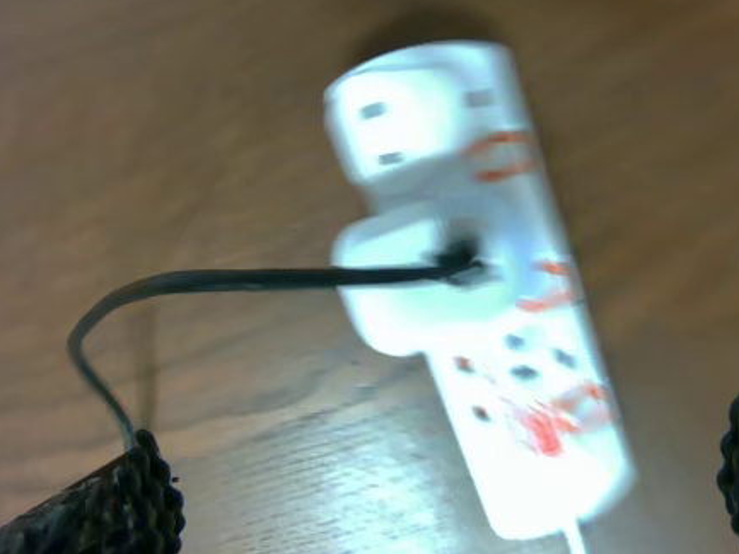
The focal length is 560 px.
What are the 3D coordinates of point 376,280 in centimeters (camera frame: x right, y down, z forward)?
(0.2, 0.1, 13.6)

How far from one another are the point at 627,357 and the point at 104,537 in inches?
8.56

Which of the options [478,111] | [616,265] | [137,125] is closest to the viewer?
[478,111]

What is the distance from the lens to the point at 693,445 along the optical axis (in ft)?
0.786

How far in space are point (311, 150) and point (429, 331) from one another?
3.99 inches

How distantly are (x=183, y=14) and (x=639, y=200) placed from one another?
0.690 ft

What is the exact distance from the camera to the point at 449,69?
8.02 inches

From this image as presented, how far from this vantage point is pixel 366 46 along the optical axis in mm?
233

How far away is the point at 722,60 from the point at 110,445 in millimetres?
330

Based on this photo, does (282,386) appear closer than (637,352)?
No

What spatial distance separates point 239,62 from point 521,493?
0.219 metres

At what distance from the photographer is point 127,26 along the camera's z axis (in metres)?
0.248

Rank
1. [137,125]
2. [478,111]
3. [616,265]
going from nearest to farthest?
[478,111], [616,265], [137,125]

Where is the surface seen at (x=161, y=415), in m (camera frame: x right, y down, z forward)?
(-0.099, 0.067, 0.279)

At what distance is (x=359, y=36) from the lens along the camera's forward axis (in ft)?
0.763

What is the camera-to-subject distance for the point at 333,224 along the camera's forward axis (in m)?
0.248

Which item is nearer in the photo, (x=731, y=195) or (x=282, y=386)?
(x=731, y=195)

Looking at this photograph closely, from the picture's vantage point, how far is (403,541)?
0.887 ft

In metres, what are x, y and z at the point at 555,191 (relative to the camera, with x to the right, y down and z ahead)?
(0.080, -0.037, 0.231)

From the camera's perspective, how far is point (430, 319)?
0.190m

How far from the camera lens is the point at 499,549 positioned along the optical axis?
10.36 inches

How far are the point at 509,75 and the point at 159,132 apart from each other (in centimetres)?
15.4

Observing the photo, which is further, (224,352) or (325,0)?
(224,352)
